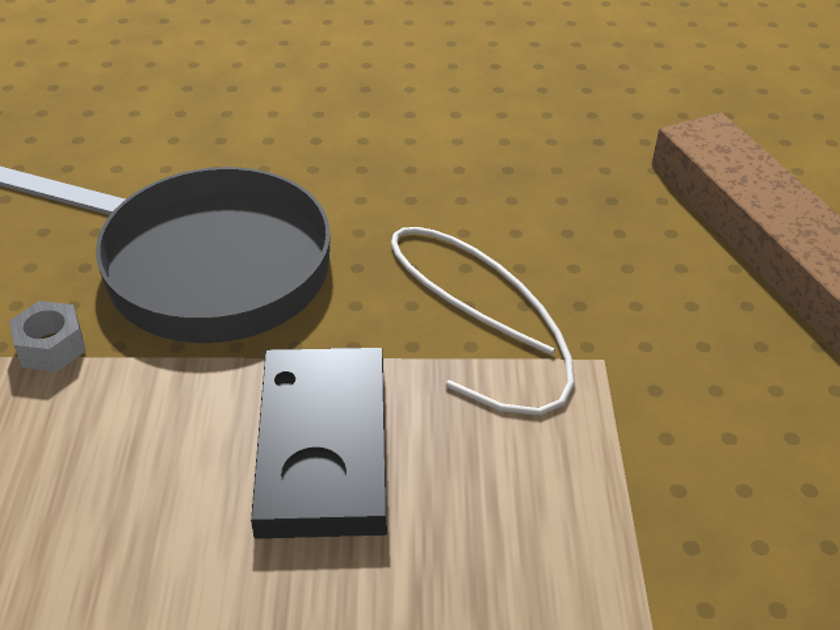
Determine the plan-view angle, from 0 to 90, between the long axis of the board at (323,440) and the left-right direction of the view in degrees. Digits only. 88
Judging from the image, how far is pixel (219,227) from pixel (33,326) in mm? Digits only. 123
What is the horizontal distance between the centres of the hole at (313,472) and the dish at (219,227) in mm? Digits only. 170
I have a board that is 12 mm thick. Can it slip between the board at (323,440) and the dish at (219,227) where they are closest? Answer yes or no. Yes.
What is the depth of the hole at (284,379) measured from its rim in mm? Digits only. 4
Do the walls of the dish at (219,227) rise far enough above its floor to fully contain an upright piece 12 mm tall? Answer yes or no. Yes.
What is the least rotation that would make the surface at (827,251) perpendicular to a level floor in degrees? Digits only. 90
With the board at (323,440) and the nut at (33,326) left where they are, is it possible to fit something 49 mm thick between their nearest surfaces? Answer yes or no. Yes.
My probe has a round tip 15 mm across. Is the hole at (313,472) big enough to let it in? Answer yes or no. Yes.
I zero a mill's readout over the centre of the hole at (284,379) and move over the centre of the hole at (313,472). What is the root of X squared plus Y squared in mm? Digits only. 59
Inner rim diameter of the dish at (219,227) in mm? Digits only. 123
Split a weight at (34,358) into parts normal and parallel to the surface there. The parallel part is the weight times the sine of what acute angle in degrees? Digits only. 90
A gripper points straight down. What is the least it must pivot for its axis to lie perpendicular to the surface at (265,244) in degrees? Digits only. 0
